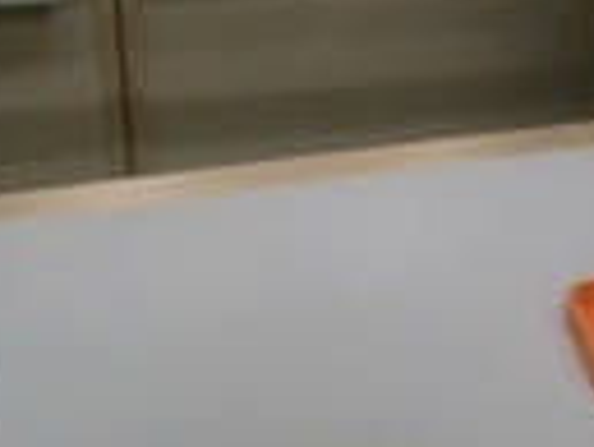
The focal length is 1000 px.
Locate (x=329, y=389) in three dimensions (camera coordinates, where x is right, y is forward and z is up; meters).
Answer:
(0.011, 0.319, -0.054)

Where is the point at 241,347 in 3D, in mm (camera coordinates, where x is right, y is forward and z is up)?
(-19, 346, -43)

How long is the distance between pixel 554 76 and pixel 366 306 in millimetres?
1650

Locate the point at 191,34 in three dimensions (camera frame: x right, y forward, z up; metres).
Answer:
(-0.163, 1.609, 0.293)

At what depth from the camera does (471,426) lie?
0.297m

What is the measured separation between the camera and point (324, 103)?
174.4 centimetres

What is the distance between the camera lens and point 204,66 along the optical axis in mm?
1636

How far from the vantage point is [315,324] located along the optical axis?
360 mm

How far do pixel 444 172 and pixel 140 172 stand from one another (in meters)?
1.182

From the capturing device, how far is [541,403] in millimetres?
309

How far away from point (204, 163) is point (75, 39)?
0.967 feet

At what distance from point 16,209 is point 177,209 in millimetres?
110

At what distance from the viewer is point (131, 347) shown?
13.69 inches

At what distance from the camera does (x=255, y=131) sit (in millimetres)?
1710

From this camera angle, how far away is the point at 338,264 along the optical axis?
40.8 cm

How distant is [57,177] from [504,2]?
2.767ft

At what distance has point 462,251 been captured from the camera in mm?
420
